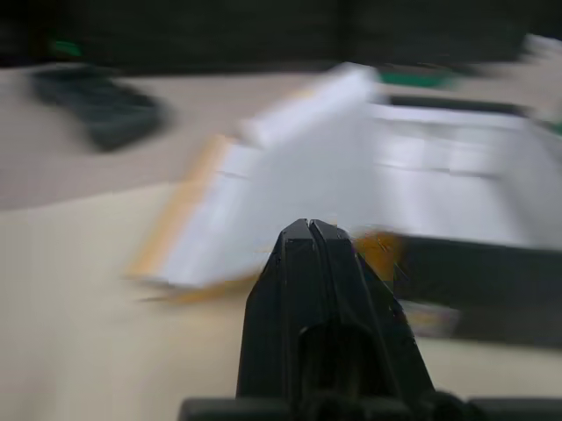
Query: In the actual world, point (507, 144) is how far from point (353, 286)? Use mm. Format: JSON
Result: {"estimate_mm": 283}
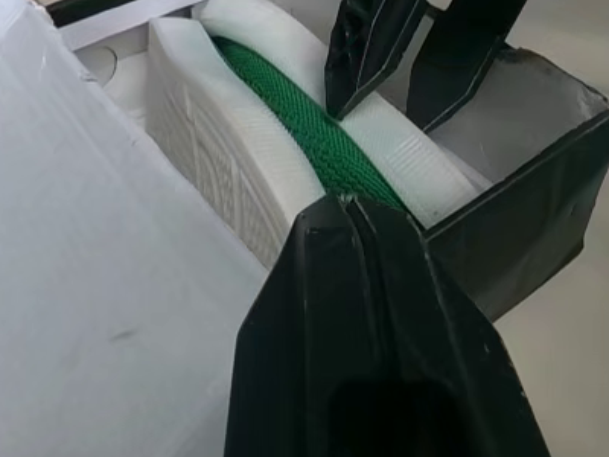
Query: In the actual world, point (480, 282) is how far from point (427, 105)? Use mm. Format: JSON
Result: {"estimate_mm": 76}
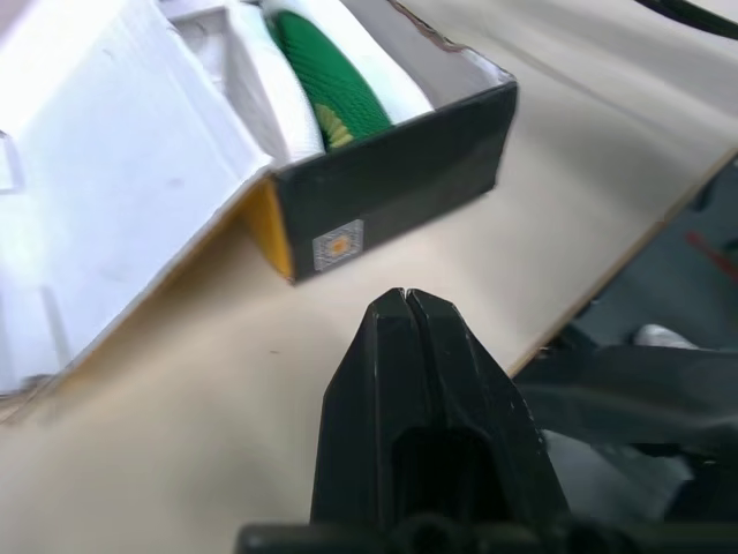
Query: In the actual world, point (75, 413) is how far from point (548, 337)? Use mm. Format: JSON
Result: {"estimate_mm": 204}
